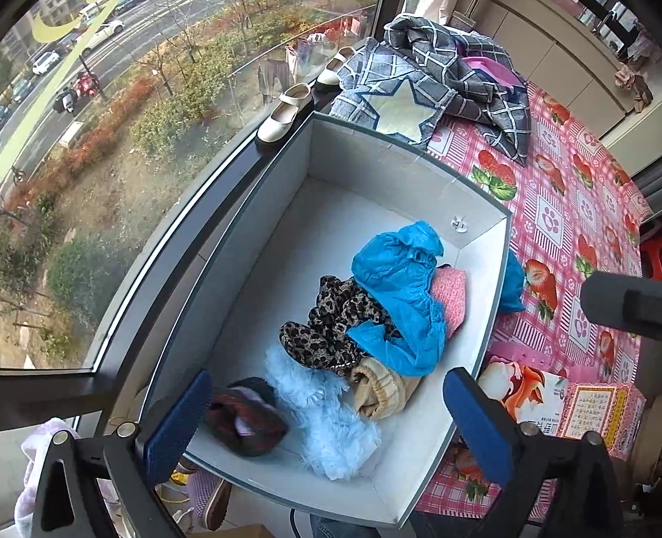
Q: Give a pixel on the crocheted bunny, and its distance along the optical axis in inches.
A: crocheted bunny not found
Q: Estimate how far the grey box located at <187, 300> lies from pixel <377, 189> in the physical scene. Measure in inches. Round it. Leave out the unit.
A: 9
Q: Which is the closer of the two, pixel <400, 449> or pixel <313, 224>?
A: pixel <400, 449>
